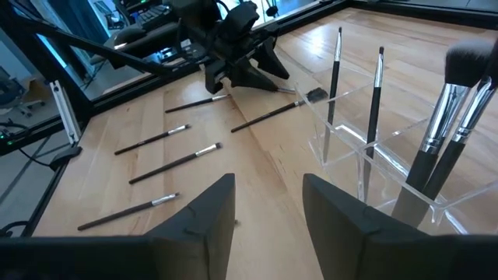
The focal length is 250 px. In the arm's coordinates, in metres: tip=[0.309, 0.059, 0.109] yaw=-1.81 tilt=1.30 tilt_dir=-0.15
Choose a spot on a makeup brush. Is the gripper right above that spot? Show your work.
Makeup brush: at (317, 94)
Spot straight below the gripper: below the image
Error right in the image ≈ 0.064 m
Error up in the image ≈ 0.275 m
Image right, in the arm's axes = (cos(yaw), sin(yaw)) = (cos(-1.81), sin(-1.81)) = (-0.237, -0.972)
Image up, in the arm's axes = (-sin(yaw), cos(yaw)) = (0.972, -0.237)
Move = error right × image right + error up × image up = 0.064 × (-0.237, -0.972) + 0.275 × (0.972, -0.237) = (0.252, -0.127) m
Target = tip + move = (0.309, 0.059) + (0.252, -0.127) = (0.561, -0.068) m
Length of the move = √(0.252² + (-0.127)²) = 0.282 m
Lined up (within 0.02 m)? 0.282 ≥ 0.02, so no
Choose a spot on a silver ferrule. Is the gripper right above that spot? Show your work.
Silver ferrule: at (452, 97)
Spot straight below the gripper: below the image
Error right in the image ≈ 0.118 m
Error up in the image ≈ 0.069 m
Image right, in the arm's axes = (cos(yaw), sin(yaw)) = (cos(-1.81), sin(-1.81)) = (-0.237, -0.972)
Image up, in the arm's axes = (-sin(yaw), cos(yaw)) = (0.972, -0.237)
Move = error right × image right + error up × image up = 0.118 × (-0.237, -0.972) + 0.069 × (0.972, -0.237) = (0.039, -0.131) m
Target = tip + move = (0.309, 0.059) + (0.039, -0.131) = (0.348, -0.072) m
Length of the move = √(0.039² + (-0.131)²) = 0.137 m
Lined up (within 0.02 m)? 0.137 ≥ 0.02, so no
